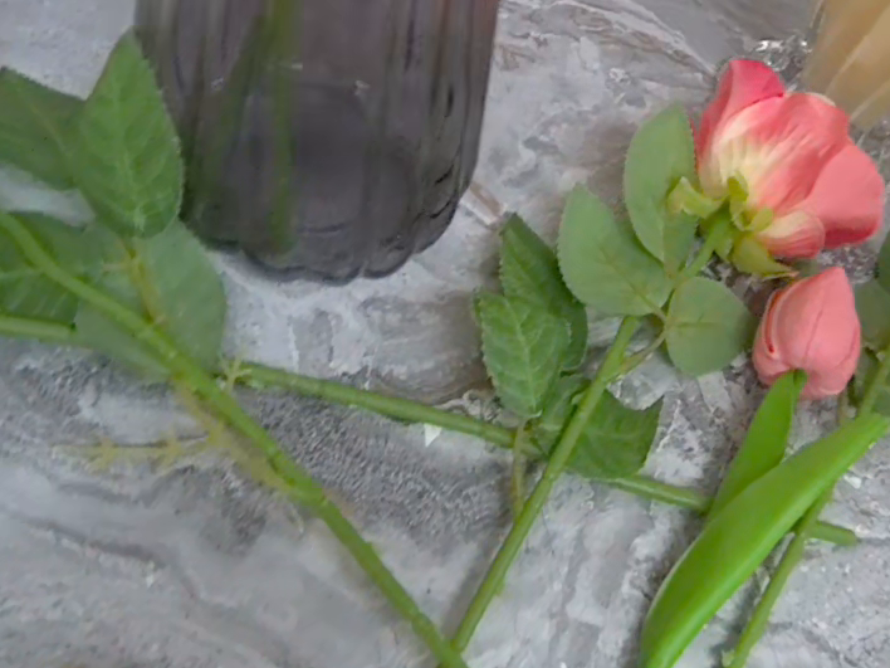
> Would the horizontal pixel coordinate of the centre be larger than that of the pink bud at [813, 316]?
no
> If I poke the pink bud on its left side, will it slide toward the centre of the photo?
no
